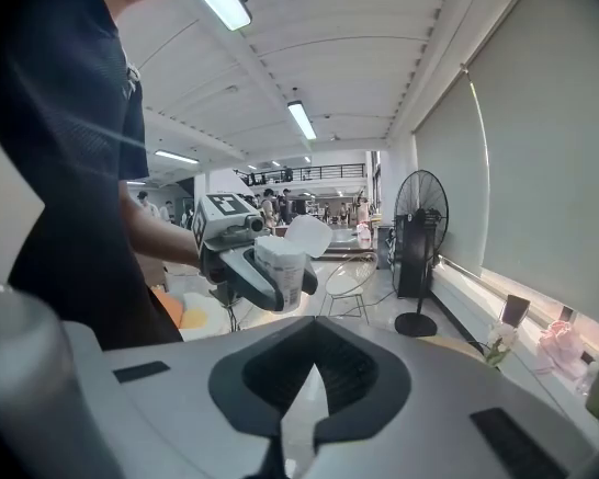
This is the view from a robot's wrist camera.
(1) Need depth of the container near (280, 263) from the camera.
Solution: 0.15 m
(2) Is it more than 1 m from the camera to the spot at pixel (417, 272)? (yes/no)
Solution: Yes
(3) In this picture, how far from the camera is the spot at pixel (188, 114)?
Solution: 2.17 m
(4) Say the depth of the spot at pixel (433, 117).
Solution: 1.55 m
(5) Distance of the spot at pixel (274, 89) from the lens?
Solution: 1.85 m
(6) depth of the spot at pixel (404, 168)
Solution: 2.61 m
